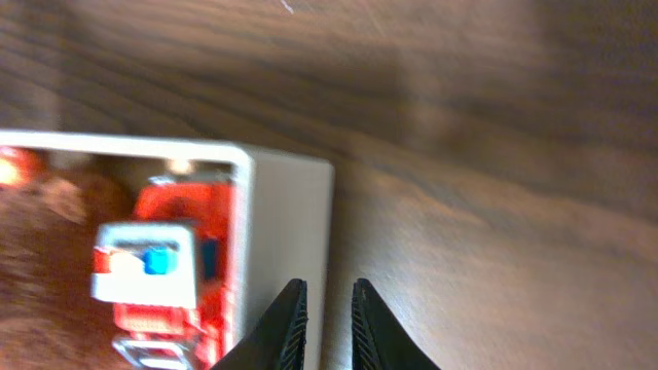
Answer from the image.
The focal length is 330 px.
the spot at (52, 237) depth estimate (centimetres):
14.2
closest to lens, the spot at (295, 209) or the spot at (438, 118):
spot at (295, 209)
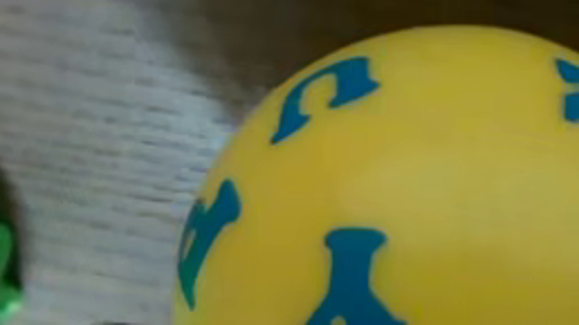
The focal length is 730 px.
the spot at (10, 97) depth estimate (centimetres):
12.9
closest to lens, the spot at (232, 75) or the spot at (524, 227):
spot at (524, 227)
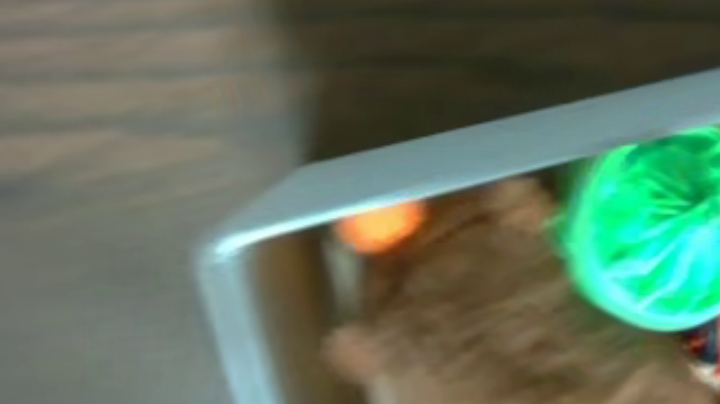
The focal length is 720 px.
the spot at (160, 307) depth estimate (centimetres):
24.8
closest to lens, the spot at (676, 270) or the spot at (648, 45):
spot at (676, 270)
